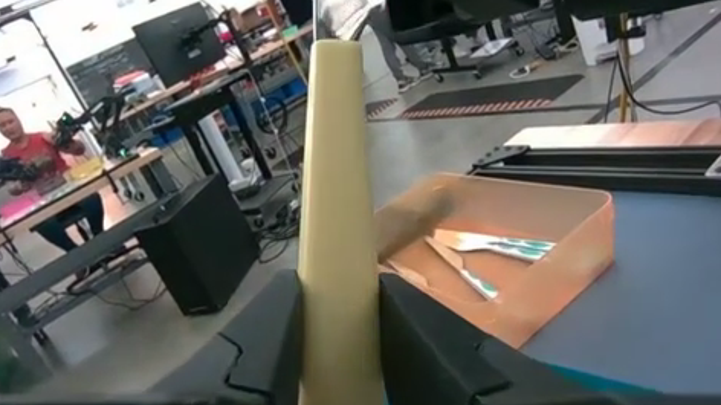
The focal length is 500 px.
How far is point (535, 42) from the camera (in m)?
4.16
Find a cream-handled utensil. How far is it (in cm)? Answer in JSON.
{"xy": [333, 233], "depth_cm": 10.0}
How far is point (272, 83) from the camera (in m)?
4.18
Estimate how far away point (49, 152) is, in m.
3.34
